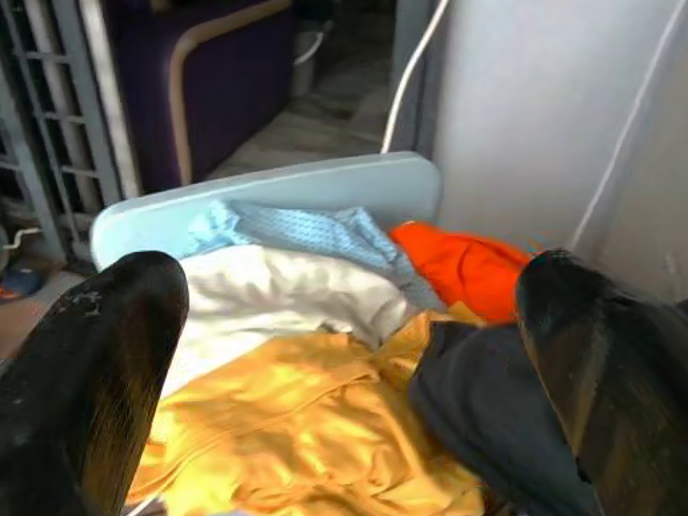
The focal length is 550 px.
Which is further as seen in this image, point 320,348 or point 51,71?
point 51,71

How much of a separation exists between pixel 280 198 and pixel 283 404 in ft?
0.81

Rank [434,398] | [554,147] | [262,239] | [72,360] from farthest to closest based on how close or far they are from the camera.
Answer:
[554,147] → [262,239] → [434,398] → [72,360]

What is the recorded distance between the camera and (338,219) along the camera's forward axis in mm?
536

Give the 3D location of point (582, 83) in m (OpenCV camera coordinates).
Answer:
(0.384, -0.283, 0.885)

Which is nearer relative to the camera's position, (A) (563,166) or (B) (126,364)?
(B) (126,364)

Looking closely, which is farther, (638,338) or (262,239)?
(262,239)

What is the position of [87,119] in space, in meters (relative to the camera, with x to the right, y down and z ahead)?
(-0.548, -0.296, 1.122)

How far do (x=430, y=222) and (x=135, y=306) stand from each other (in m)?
0.58

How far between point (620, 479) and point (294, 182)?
48.1cm

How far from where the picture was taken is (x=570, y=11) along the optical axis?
0.84 meters

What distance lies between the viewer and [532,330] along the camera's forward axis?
9.6cm

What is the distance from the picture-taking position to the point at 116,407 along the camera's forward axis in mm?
69

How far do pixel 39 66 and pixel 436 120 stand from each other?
848 mm

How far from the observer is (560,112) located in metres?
0.92

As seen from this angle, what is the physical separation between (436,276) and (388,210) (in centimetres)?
10.2

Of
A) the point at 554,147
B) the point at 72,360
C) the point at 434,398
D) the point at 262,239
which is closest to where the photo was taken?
the point at 72,360

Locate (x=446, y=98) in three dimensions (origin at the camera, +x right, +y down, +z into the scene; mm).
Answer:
(178, -280, 952)

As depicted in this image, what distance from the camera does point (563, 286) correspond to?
88 mm

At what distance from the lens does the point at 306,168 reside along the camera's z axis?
54.6 cm

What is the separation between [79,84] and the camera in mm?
1084

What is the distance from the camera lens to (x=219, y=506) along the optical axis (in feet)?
0.99
